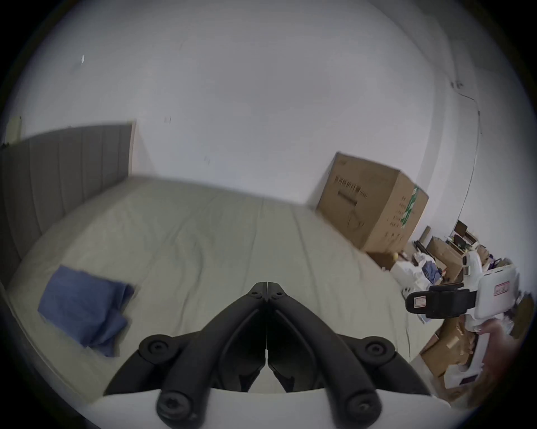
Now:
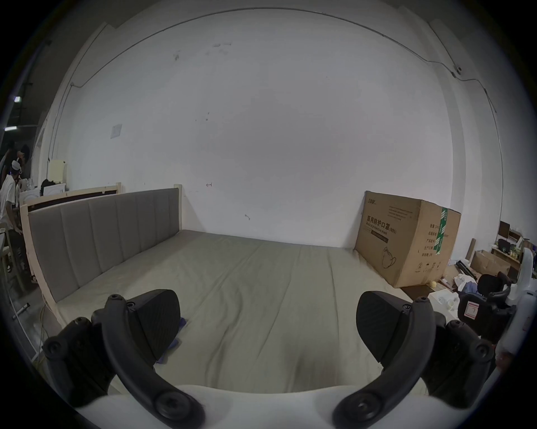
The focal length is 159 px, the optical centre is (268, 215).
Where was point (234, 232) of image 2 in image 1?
[190, 178]
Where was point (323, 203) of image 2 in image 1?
[292, 156]
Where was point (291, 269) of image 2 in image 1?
[256, 220]
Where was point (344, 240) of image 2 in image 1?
[308, 198]
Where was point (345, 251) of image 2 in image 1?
[308, 209]
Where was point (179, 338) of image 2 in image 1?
[127, 316]
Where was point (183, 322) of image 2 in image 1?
[130, 291]
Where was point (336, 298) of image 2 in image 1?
[308, 255]
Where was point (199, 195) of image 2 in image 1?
[154, 134]
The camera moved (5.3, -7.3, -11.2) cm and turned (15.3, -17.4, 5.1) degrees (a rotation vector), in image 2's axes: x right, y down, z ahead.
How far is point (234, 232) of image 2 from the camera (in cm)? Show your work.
Match in image 1: (190, 178)
Lens distortion: too large to triangulate
Depth ≈ 125.9 cm
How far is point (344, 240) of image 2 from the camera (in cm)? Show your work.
Match in image 1: (308, 198)
Lens distortion: too large to triangulate
Depth ≈ 122.9 cm
